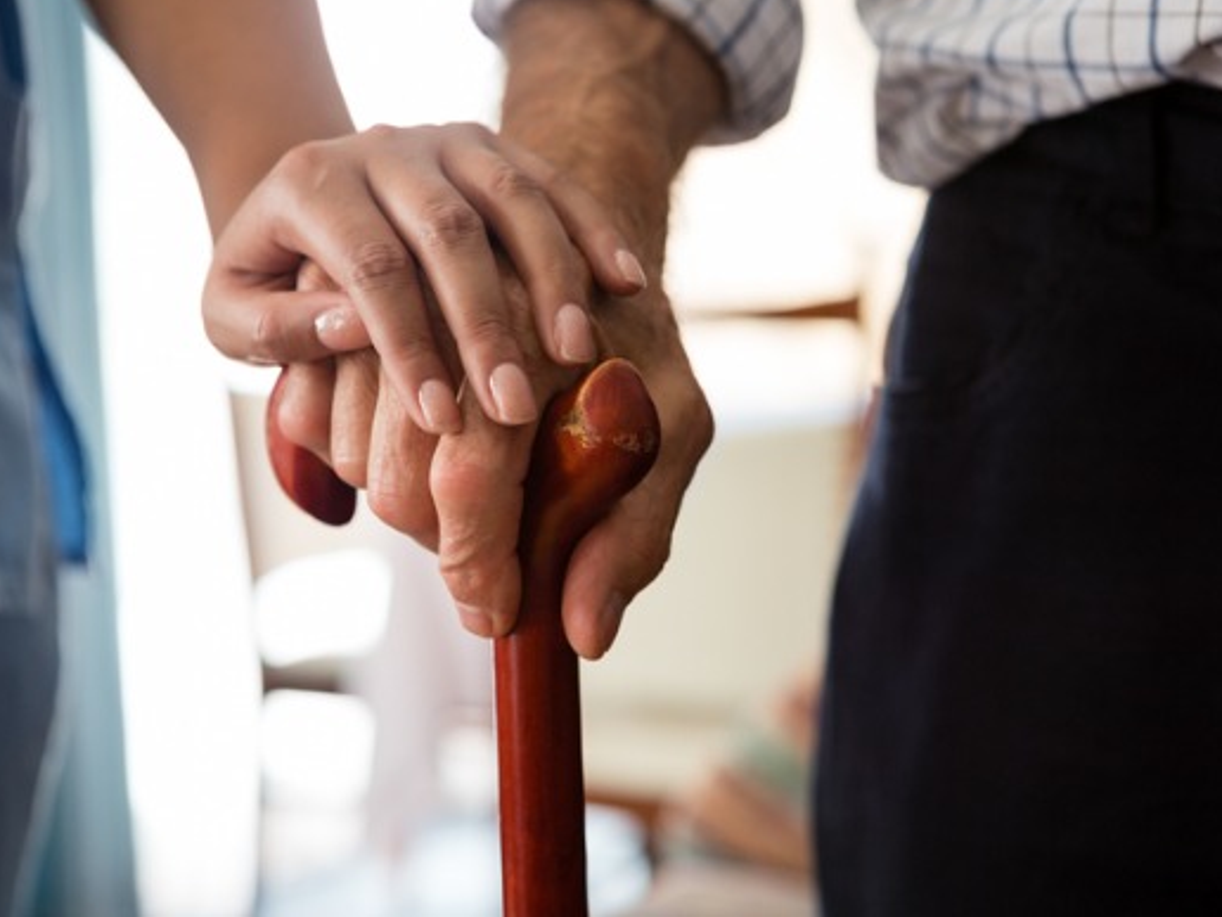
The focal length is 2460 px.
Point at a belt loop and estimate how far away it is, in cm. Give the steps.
Location: (1140, 164)
Edge pixels: (1137, 235), (1147, 91)
Size in the image = sqrt((1147 - 1137)^2 + (235 - 91)^2) = 144 px
True size ≈ 5.5 cm
Distance = focal length * true size / size in the image = 2460 * 5.5 / 144 = 94.0 cm
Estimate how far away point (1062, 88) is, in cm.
94.4
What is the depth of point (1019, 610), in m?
0.977
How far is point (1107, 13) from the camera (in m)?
0.915
